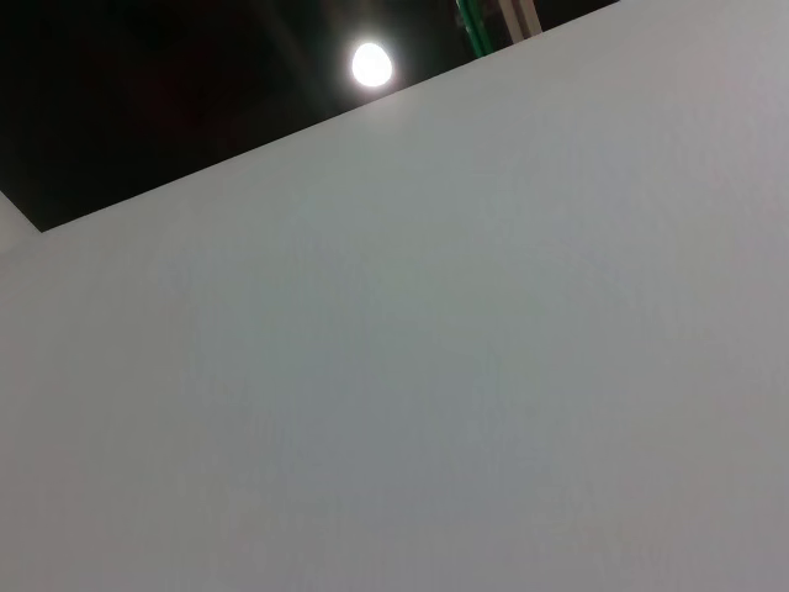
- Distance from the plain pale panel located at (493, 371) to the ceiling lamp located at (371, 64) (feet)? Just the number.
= 9.1
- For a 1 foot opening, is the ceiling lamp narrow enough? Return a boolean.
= true
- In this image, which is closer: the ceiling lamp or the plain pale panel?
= plain pale panel
